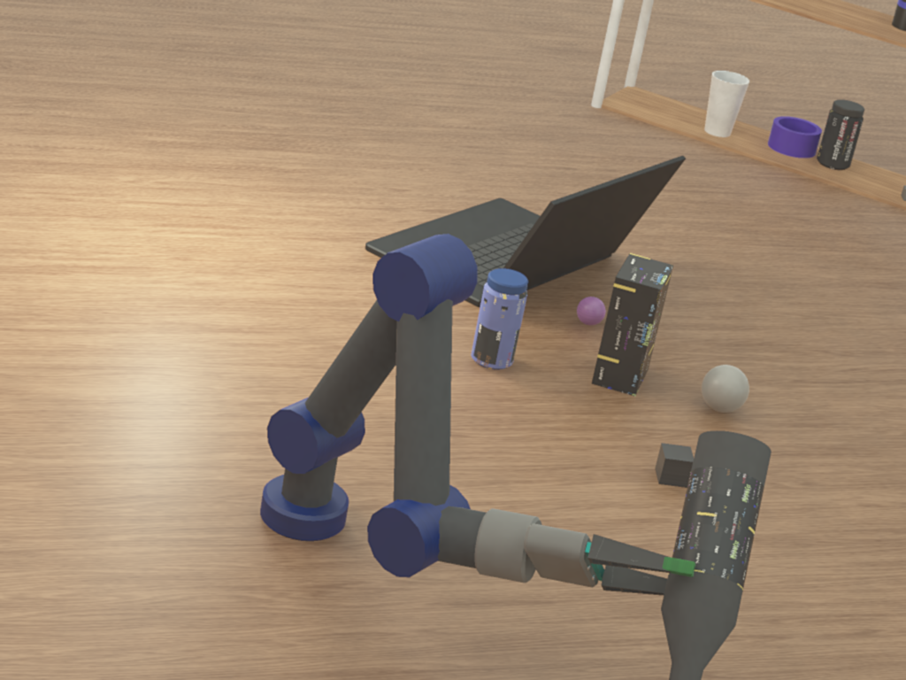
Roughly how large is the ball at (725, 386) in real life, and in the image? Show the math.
Actual span ~ 6.5 cm
Edge pixels: (725, 365), (725, 412)
Span in pixels = 412 - 365 = 47 px
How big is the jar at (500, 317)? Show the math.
Actual span ~ 14.3 cm
Edge pixels: (490, 369), (510, 269)
Span in pixels = sqrt((510 - 490)**2 + (369 - 269)**2) = 102 px
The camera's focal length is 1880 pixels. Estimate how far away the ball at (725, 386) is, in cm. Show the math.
Depth = focal length * actual span / span in pixels = 1880 * 6.5 / 47 = 260.0 cm
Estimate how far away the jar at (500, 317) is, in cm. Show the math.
Depth = focal length * actual span / span in pixels = 1880 * 14.3 / 102 = 263.6 cm
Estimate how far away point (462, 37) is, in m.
3.97
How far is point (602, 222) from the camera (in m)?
2.90
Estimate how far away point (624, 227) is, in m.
3.00
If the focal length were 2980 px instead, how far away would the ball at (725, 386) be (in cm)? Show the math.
Depth = focal length * actual span / span in pixels = 2980 * 6.5 / 47 = 412.1 cm
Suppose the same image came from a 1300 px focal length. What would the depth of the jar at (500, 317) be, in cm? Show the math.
Depth = focal length * actual span / span in pixels = 1300 * 14.3 / 102 = 182.3 cm
